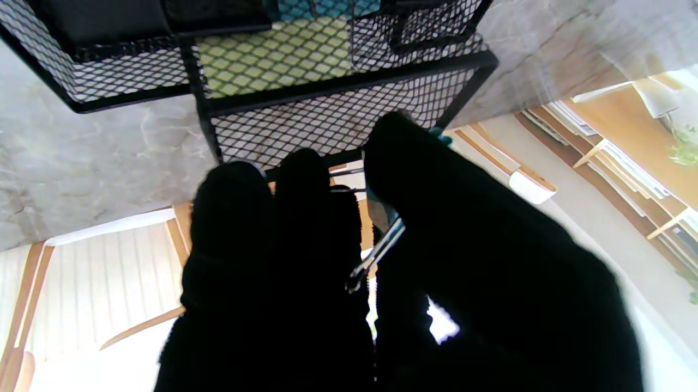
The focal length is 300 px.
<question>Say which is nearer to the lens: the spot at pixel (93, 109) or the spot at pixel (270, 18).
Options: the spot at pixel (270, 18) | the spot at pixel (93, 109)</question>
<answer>the spot at pixel (270, 18)</answer>
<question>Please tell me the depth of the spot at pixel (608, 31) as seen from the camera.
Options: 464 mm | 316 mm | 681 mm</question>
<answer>316 mm</answer>
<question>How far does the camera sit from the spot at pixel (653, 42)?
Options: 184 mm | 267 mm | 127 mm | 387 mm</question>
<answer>387 mm</answer>
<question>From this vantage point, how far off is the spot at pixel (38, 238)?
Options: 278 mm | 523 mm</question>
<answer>278 mm</answer>
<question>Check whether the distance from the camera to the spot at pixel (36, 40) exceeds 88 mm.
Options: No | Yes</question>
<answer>Yes</answer>
